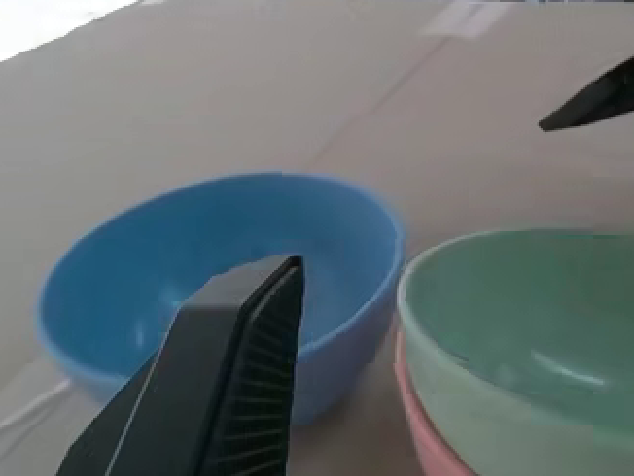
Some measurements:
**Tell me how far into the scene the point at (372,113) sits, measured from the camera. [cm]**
54.3

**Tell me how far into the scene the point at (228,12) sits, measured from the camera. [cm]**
84.0

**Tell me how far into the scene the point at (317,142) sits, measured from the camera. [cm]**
51.4

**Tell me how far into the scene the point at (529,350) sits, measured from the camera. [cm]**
27.1

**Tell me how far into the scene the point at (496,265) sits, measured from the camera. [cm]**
27.1

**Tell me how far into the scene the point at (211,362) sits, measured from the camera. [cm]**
7.3

